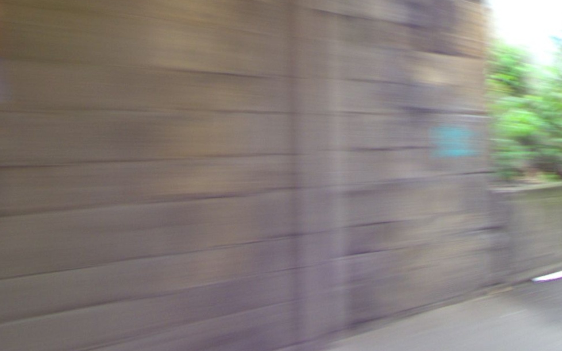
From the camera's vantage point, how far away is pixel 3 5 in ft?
8.42

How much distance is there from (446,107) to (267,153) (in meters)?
1.54

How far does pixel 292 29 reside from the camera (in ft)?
10.9

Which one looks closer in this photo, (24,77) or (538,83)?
(24,77)

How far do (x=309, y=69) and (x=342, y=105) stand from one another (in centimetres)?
31

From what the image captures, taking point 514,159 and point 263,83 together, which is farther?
point 514,159

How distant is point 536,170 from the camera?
5.15 meters

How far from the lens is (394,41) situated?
12.3 ft

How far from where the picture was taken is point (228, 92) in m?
3.11

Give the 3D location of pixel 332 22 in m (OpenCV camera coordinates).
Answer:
(0.32, -0.92, 3.48)

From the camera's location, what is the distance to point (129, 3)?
2.81 meters

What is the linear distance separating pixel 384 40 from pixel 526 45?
13.7 ft

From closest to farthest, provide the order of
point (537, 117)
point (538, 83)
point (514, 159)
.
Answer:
1. point (514, 159)
2. point (537, 117)
3. point (538, 83)

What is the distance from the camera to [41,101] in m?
2.65

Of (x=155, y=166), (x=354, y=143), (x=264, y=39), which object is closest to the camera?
(x=155, y=166)

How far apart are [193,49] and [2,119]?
3.05 feet

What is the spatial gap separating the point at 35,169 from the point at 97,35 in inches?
25.1

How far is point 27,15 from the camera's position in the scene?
2619 millimetres

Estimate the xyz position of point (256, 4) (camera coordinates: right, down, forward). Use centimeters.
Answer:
(-13, -92, 317)

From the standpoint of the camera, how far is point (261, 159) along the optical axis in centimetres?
324

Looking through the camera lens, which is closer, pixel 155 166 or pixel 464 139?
pixel 155 166

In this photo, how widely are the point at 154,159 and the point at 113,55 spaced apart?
0.52 meters

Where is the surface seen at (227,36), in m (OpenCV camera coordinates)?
(-0.28, -0.73, 3.11)
